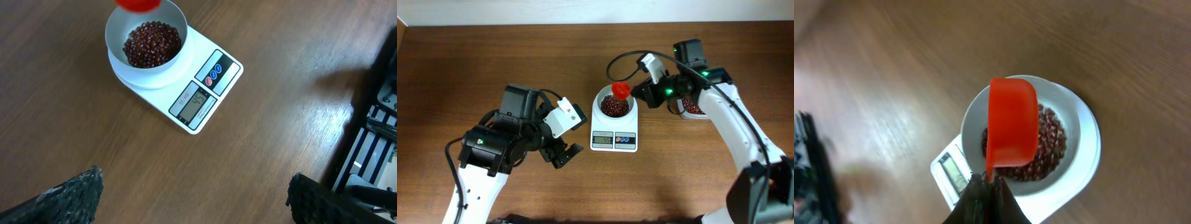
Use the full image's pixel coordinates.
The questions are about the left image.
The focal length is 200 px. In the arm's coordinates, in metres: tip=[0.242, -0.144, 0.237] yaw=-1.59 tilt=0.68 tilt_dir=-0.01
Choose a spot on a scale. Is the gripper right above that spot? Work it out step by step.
Scale: pixel (193, 62)
Where the gripper would land: (199, 164)
Gap right in the image ≈ -0.011 m
Gap up in the image ≈ 0.173 m
Image right, in the arm's axes = (cos(yaw), sin(yaw)) = (cos(-1.59), sin(-1.59)) = (-0.019, -1.000)
Image up, in the arm's axes = (-sin(yaw), cos(yaw)) = (1.000, -0.019)
Move = gap right × image right + gap up × image up = -0.011 × (-0.019, -1.000) + 0.173 × (1.000, -0.019) = (0.173, 0.008) m
Target = tip + move = (0.242, -0.144) + (0.173, 0.008) = (0.415, -0.136) m
Length of the move = √(0.173² + 0.008²) = 0.173 m
Lined up (within 0.02 m)? 0.173 ≥ 0.02, so no
